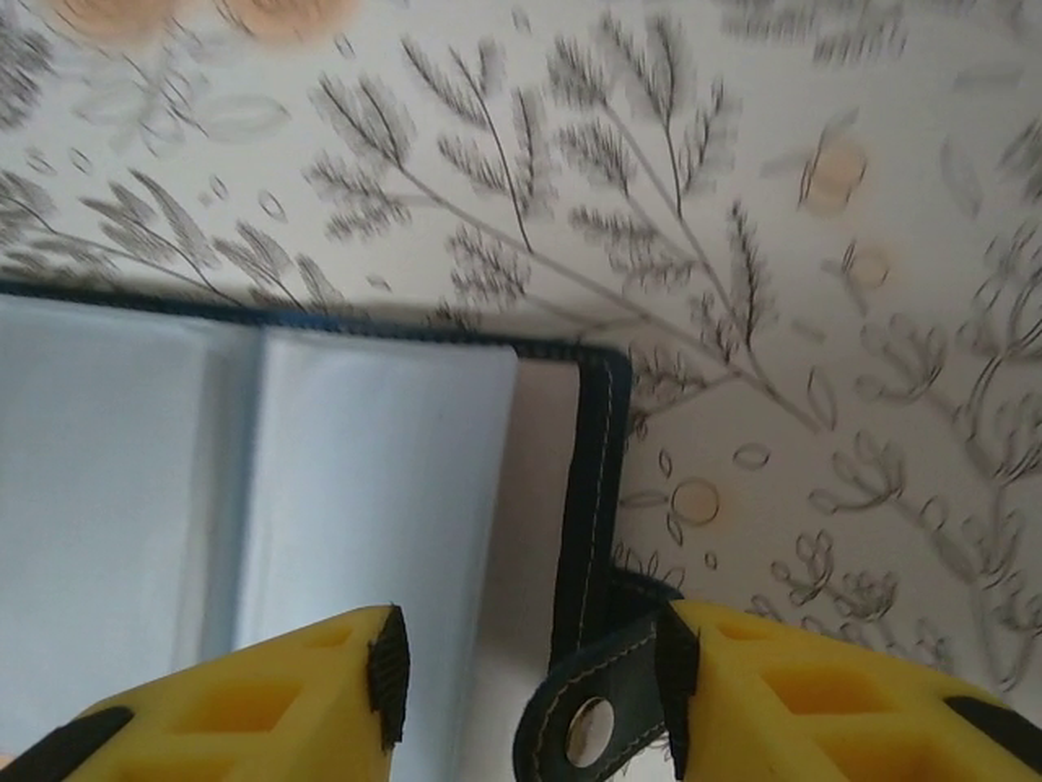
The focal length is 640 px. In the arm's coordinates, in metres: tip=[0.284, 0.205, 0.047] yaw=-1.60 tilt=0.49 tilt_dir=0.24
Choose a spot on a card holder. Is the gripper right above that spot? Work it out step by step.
Card holder: at (606, 606)
Going straight down, the gripper lands at: (555, 574)
Gap right in the image: about 0.010 m
Gap up in the image: about -0.006 m
Image right, in the arm's axes = (cos(yaw), sin(yaw)) = (cos(-1.60), sin(-1.60)) = (-0.029, -1.000)
Image up, in the arm's axes = (-sin(yaw), cos(yaw)) = (1.000, -0.029)
Move = gap right * image right + gap up * image up = 0.010 * (-0.029, -1.000) + (-0.006) * (1.000, -0.029) = (-0.006, -0.010) m
Goal = tip + move = (0.284, 0.205) + (-0.006, -0.010) = (0.278, 0.195) m
Length of the move = sqrt((-0.006)^2 + (-0.010)^2) = 0.012 m
Lined up (within 0.02 m)? 0.012 < 0.02, so yes
